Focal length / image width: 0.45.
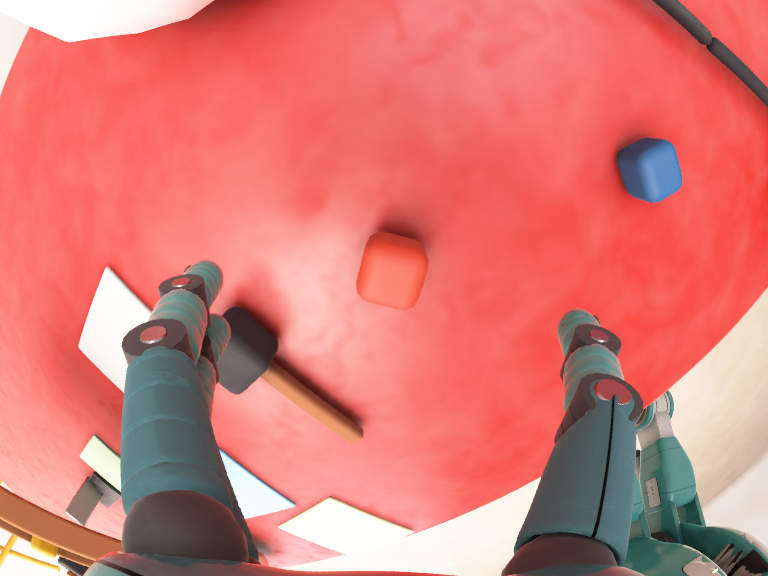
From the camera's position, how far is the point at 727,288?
0.205 meters

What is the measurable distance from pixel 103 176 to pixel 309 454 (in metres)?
0.286

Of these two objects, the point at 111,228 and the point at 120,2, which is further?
the point at 111,228

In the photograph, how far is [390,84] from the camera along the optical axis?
166mm

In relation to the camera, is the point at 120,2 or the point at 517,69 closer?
the point at 120,2

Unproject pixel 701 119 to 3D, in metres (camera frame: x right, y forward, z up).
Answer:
(0.229, 0.154, 0.122)

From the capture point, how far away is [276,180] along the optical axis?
7.46 inches

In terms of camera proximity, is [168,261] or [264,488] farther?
[264,488]

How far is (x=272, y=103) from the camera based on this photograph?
0.171 m

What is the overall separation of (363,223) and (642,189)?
168 millimetres

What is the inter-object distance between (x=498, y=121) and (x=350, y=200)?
0.316 ft

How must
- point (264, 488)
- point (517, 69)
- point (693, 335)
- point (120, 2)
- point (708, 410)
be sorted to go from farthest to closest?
point (708, 410) > point (264, 488) > point (693, 335) > point (517, 69) > point (120, 2)

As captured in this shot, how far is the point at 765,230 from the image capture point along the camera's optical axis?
180mm

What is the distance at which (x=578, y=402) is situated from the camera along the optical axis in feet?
0.244

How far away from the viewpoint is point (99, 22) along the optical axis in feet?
0.236

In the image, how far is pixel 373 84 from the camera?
166 mm

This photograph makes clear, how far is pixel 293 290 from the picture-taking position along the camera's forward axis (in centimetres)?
21.8

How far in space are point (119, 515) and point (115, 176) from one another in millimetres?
647

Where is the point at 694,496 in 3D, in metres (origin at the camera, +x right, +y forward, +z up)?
(0.673, 0.436, -0.452)

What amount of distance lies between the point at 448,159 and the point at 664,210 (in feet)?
0.534

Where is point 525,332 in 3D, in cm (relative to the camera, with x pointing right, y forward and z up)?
(9.8, 22.6, -3.1)

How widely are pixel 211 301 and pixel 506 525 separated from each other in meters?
2.144

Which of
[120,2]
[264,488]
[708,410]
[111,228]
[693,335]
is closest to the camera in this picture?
[120,2]
